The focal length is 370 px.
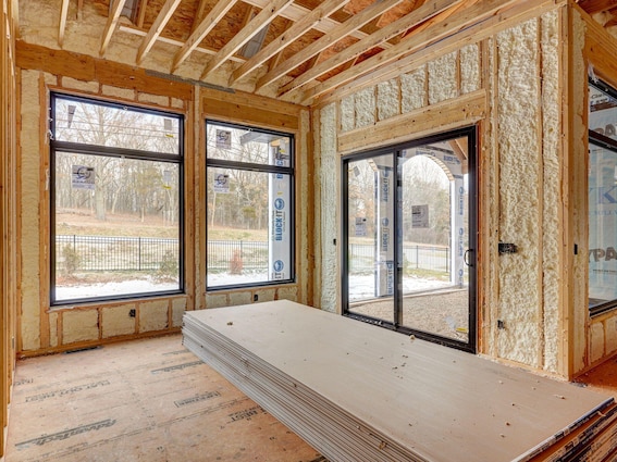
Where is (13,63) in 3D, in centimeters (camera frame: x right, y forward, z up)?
(-265, 331, 151)

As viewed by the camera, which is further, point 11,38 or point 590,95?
point 590,95

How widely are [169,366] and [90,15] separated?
3966mm

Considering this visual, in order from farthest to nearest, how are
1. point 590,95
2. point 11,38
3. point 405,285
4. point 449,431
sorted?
point 405,285 > point 590,95 > point 11,38 > point 449,431

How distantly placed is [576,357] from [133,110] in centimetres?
533

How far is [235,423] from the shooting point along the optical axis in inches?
99.0

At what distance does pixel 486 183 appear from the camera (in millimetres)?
3725

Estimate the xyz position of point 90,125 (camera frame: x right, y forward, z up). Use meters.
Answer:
(-2.53, 4.30, 1.23)

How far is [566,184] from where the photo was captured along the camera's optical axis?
3187 mm

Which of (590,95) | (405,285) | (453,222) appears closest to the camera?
(590,95)

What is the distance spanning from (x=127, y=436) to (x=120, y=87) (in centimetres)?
384

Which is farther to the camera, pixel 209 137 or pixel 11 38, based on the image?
pixel 209 137

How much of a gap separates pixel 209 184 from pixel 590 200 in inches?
173

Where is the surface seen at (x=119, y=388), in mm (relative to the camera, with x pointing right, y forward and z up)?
(-1555, 3038, -1296)

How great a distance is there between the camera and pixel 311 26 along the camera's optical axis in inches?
146

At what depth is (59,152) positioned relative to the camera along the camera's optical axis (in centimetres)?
413

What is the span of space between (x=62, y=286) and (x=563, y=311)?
5.05m

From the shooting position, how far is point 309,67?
219 inches

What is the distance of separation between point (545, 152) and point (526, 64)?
2.80ft

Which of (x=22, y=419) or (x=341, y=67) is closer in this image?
(x=22, y=419)

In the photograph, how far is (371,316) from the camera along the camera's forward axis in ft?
17.0

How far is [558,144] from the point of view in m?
3.22

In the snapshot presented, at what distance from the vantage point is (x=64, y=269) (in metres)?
4.19
